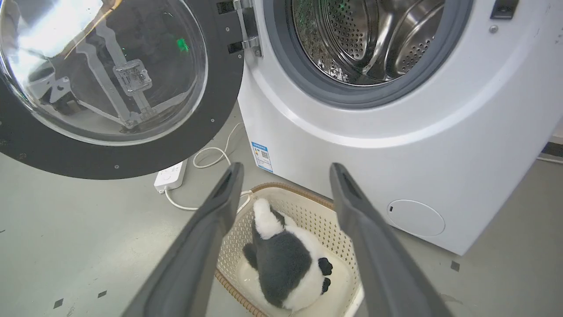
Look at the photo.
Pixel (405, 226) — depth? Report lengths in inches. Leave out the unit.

19

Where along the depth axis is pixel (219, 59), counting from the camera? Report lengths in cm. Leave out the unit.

43

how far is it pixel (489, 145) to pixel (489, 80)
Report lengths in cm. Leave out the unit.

9

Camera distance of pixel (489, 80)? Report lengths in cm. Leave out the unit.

27

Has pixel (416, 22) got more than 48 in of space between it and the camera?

no

